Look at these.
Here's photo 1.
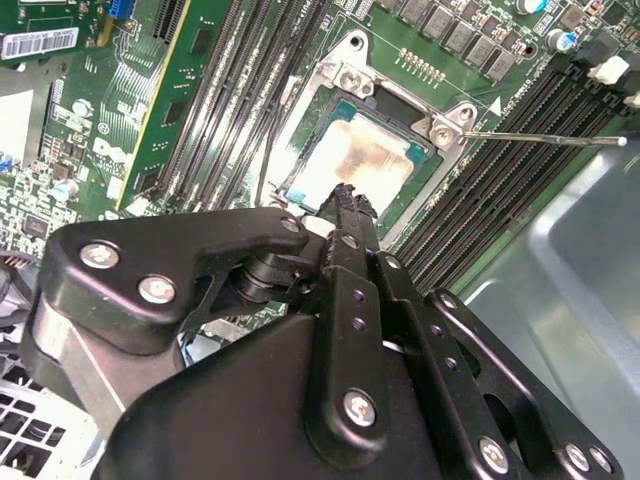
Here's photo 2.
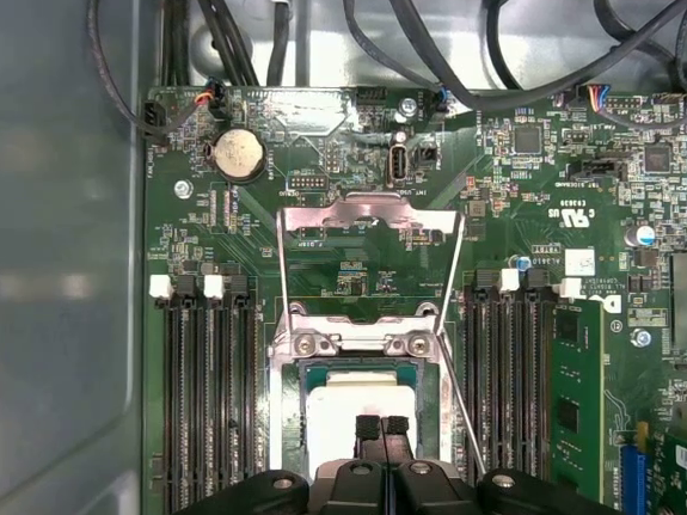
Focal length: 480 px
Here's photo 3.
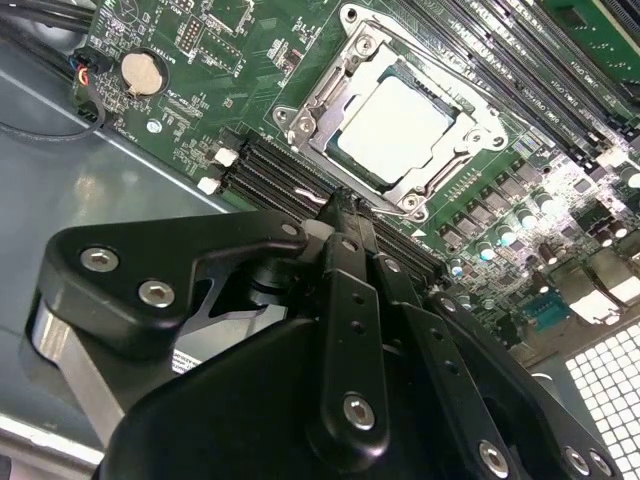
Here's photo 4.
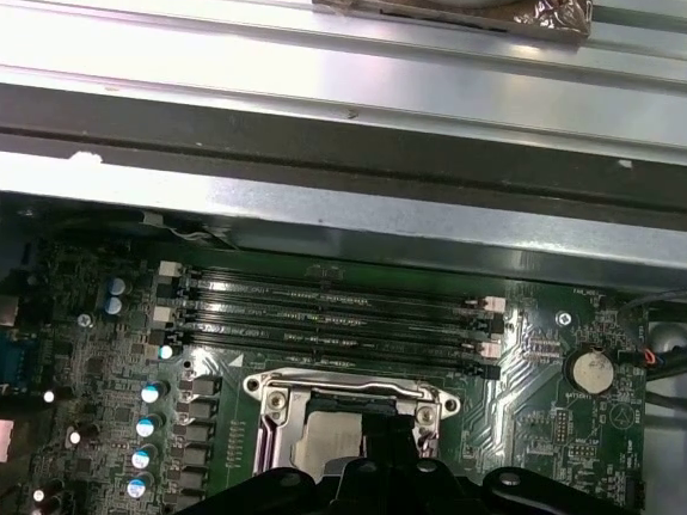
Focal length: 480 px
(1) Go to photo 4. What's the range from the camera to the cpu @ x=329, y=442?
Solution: About 21.4 cm
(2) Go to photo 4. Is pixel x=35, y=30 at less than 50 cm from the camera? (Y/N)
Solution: Y
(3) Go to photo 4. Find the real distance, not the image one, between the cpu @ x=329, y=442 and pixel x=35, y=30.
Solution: About 27.2 cm
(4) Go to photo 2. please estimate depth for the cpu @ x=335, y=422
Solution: About 18.7 cm
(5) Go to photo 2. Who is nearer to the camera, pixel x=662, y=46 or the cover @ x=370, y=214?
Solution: The cover @ x=370, y=214
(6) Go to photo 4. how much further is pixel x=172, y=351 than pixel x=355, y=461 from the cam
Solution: About 10.0 cm
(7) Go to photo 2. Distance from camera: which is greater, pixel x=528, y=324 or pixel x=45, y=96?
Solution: Pixel x=528, y=324
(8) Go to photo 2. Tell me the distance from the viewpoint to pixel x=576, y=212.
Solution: About 20.1 cm
